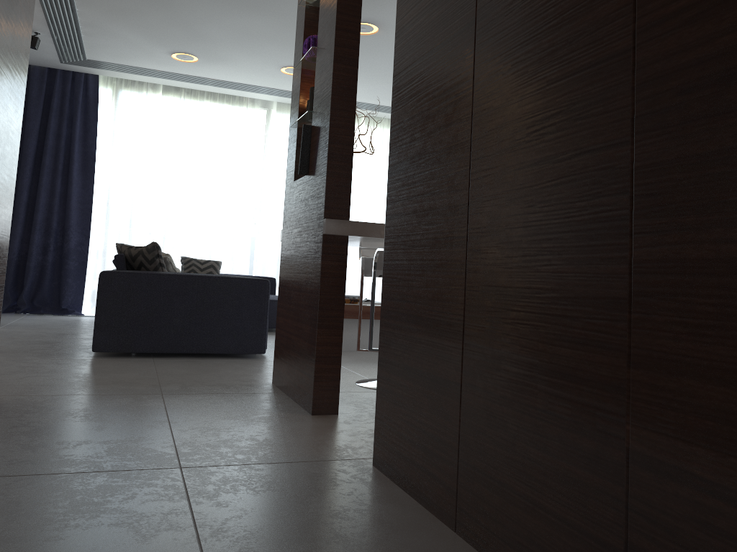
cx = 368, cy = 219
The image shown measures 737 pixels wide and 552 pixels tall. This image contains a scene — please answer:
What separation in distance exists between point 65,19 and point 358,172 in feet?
11.9

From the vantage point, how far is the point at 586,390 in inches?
40.0

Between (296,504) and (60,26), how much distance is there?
5.22 m

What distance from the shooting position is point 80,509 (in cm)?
138

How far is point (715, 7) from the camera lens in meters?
0.85

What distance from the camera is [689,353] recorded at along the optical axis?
0.84 metres

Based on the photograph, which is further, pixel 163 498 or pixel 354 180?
pixel 354 180

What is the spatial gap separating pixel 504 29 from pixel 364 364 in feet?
9.71

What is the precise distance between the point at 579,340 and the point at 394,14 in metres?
4.19

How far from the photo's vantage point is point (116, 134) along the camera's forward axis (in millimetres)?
6875

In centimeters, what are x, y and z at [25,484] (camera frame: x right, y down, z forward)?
(-82, 63, 151)

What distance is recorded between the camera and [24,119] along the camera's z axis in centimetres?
658

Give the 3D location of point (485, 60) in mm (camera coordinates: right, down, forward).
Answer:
(260, -353, 1413)

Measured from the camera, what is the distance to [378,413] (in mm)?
1815

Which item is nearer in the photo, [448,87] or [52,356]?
[448,87]

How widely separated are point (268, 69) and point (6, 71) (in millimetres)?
4306

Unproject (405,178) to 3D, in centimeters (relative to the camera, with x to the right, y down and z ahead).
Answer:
(10, -11, 178)

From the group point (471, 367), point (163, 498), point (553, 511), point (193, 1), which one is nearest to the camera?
point (553, 511)

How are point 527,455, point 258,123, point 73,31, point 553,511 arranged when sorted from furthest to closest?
1. point 258,123
2. point 73,31
3. point 527,455
4. point 553,511

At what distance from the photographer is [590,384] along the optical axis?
3.32 feet

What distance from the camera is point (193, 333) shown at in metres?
3.84

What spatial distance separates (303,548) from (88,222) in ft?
20.3

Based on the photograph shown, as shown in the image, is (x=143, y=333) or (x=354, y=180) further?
(x=354, y=180)
